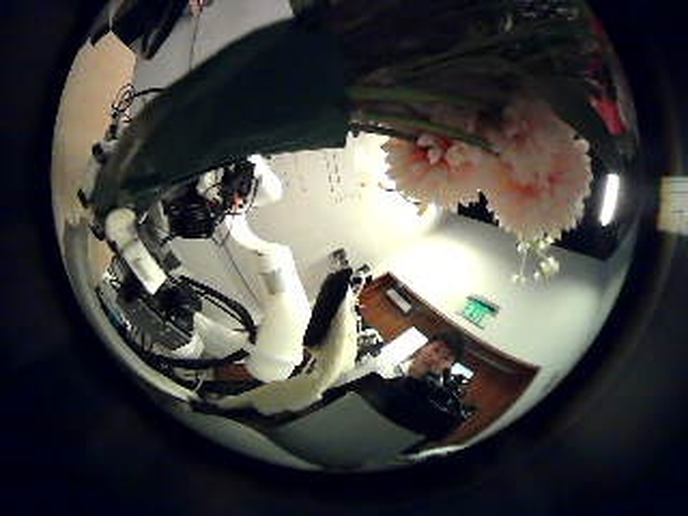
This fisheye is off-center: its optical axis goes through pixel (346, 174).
the spot at pixel x=377, y=287 distance from lens (feet)	5
d(the spot at pixel x=398, y=282, the spot at pixel x=336, y=246) (feet)	2
the spot at pixel x=422, y=233 depth value (feet)	6
the spot at pixel x=377, y=278 range from camera (feet)	5
Euclidean distance the spot at pixel x=362, y=263 to the spot at pixel x=308, y=244 (feet)	2
range to the spot at pixel x=308, y=244 (feet)	4
the spot at pixel x=336, y=246 range from camera (feet)	4
the spot at pixel x=362, y=263 camera depth (feet)	5
